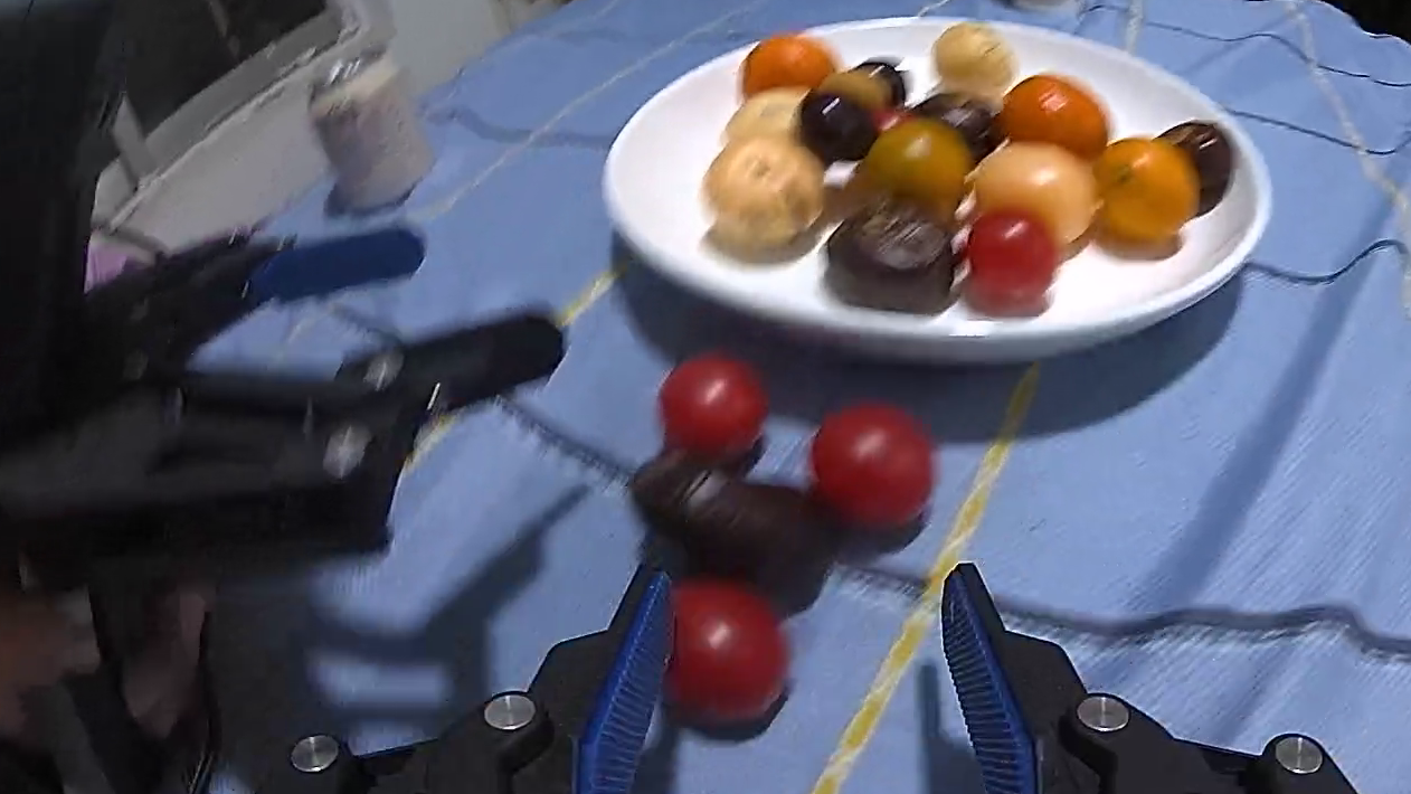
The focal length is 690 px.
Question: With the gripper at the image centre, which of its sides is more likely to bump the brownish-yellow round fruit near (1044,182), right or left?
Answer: right

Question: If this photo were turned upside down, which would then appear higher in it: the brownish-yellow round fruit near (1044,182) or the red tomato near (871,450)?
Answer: the red tomato

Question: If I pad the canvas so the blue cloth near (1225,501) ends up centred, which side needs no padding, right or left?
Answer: left

